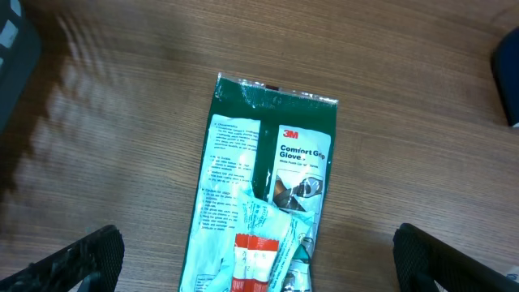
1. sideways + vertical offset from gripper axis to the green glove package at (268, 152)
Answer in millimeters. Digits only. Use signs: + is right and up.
(7, -53)
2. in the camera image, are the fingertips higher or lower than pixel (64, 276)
higher
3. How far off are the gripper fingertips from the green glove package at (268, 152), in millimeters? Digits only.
177
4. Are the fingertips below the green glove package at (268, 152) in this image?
yes
